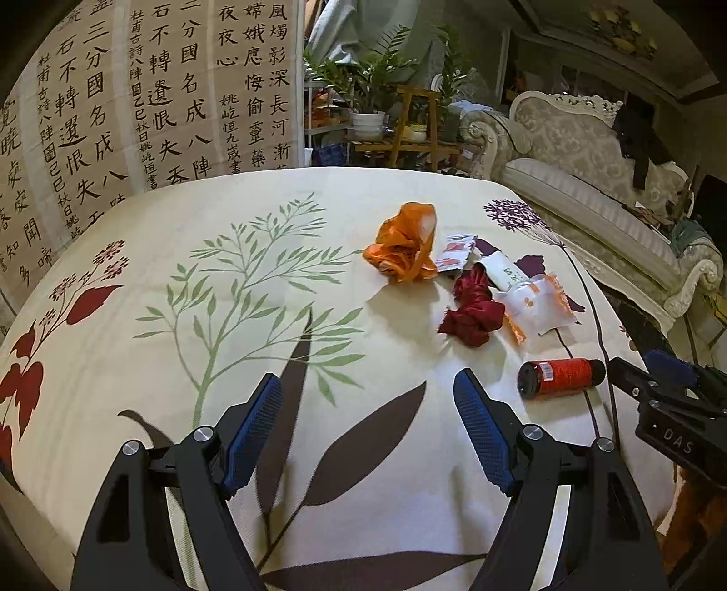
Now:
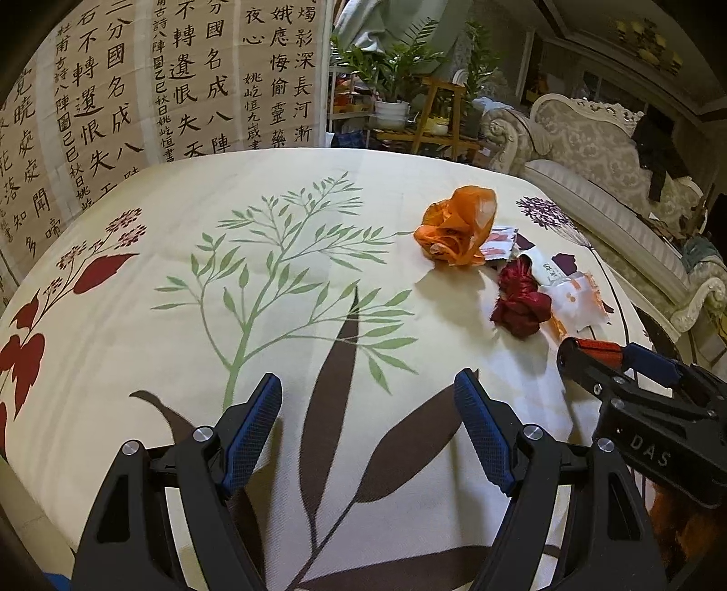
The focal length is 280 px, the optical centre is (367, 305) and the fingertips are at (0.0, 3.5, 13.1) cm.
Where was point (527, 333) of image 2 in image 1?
[478, 342]
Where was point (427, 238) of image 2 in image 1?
[374, 257]
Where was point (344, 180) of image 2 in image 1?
[309, 202]
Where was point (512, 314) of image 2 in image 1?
[461, 326]
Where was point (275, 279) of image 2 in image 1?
[238, 306]
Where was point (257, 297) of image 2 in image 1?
[223, 323]
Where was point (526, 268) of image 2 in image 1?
[480, 277]
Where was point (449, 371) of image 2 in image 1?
[395, 384]
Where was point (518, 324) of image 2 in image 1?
[467, 334]
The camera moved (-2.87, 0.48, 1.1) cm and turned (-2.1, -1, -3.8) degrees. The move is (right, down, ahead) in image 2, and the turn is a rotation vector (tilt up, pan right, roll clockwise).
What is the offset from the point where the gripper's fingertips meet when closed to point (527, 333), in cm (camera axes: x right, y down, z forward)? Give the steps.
Match in image 1: (478, 342)
Lens distortion: too large to triangulate
Depth ≈ 15.5 cm
Right of the camera ≈ 10.1 cm
Down from the camera ≈ 1.8 cm
From the fingertips = (right, down, depth) − fingertips = (10.1, 1.8, 15.5) − (0.0, 3.5, 13.1) = (10.1, -1.7, 2.4) cm
Is that point where the fingertips would close? no
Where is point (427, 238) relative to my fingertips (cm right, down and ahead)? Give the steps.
Match in image 1: (374, 257)
Lens distortion: small
Corrected for the turn = (374, 257) rotated by (2.1, 1, 3.8) degrees = (382, 247)
Disparity in x = 382 − 427 = -45 px
Pixels from centre = 382 − 367 = 15 px
Depth = (focal length × move right − pixels from centre × move ahead) / disparity = (280 × (-2.87) − 15 × 1.1) / (-45) = (-803.6 − 16.5) / (-45) = -820.1 / (-45) = 18.2 cm
Right of the camera ≈ 4.1 cm
Down from the camera ≈ -4.5 cm
From the fingertips = (right, down, depth) − fingertips = (4.1, -4.5, 18.2) − (0.0, 3.5, 13.1) = (4.1, -8.0, 5.1) cm
Is that point where the fingertips would close? no
